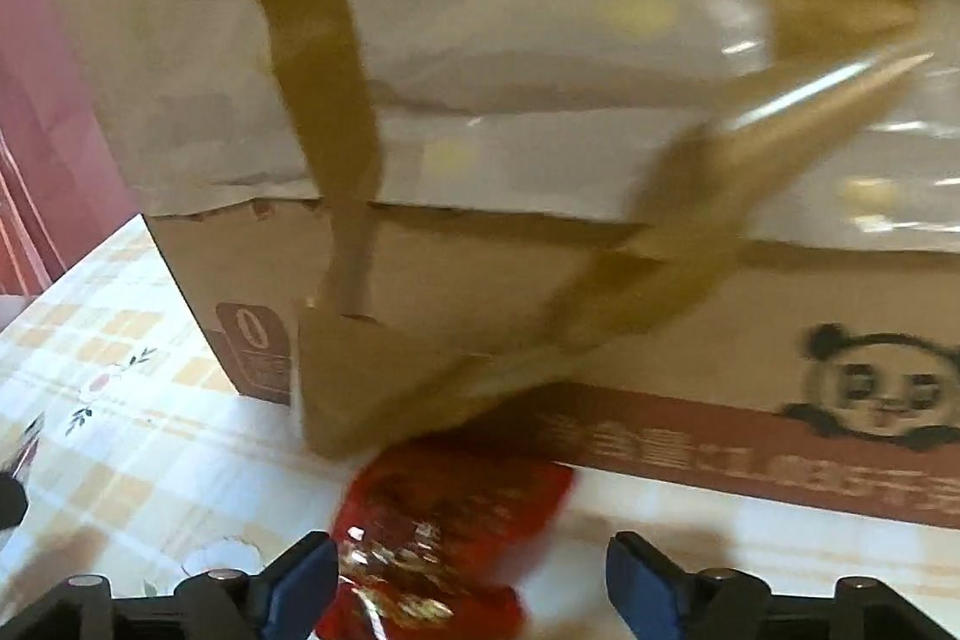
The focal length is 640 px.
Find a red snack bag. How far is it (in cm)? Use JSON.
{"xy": [434, 530], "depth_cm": 17.9}
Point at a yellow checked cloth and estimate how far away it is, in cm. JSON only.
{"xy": [163, 476], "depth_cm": 24.0}
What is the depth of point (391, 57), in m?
0.122
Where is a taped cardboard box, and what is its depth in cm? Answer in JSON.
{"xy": [544, 166], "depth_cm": 12.3}
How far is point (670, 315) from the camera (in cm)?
12.3
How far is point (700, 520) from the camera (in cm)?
17.1
